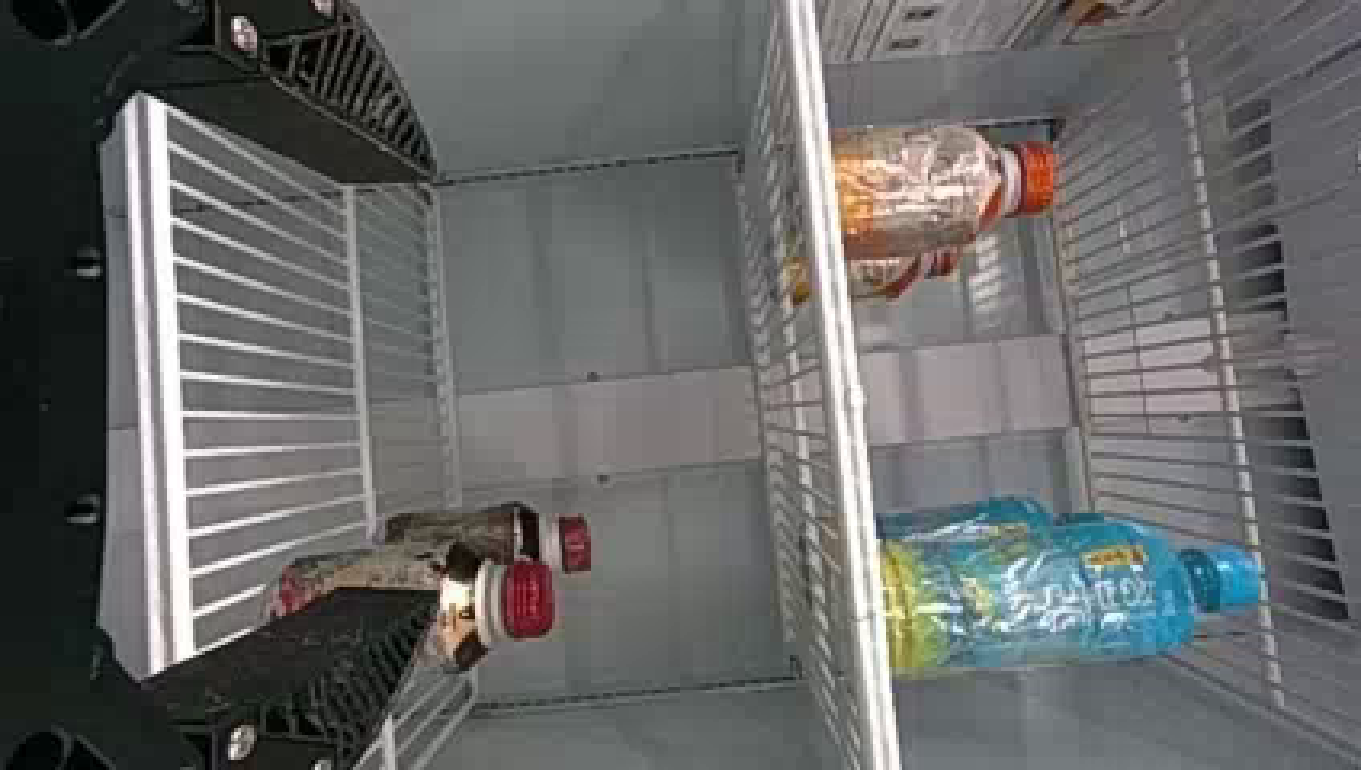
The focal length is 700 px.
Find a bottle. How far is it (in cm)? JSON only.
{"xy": [1060, 595], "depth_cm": 33.0}
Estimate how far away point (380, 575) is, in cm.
33.5
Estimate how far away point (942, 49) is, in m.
0.48
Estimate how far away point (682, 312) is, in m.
0.65
